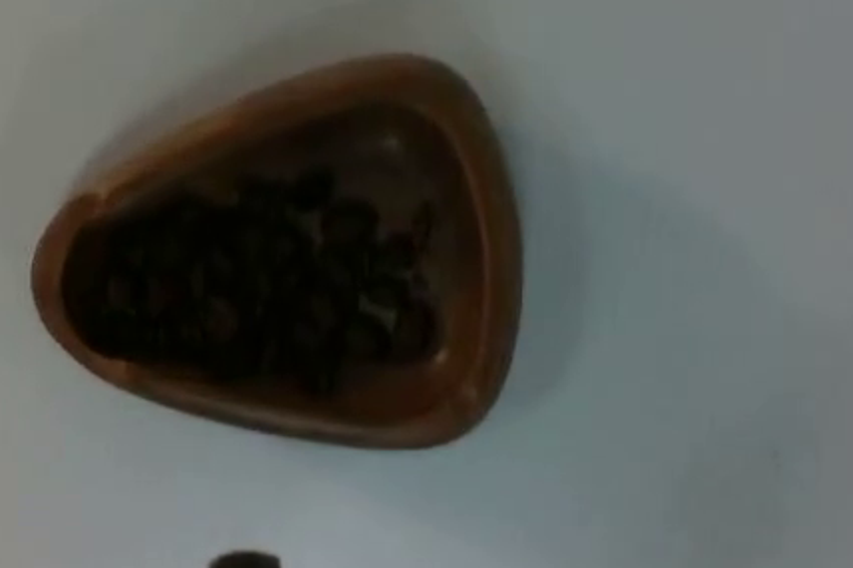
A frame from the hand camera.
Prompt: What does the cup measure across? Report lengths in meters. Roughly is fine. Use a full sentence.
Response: Edge to edge, the cup spans 0.09 m.

